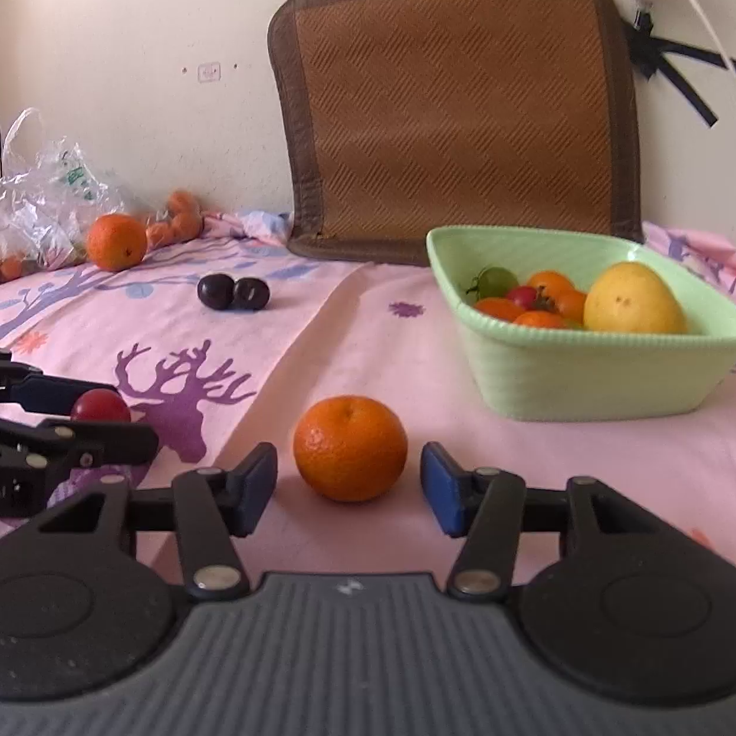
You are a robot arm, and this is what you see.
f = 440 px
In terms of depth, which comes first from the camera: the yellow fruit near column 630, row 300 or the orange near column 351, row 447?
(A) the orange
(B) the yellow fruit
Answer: A
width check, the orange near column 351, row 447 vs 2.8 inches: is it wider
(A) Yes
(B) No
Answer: B
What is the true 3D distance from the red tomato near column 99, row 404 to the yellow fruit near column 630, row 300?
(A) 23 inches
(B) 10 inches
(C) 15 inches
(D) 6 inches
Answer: B
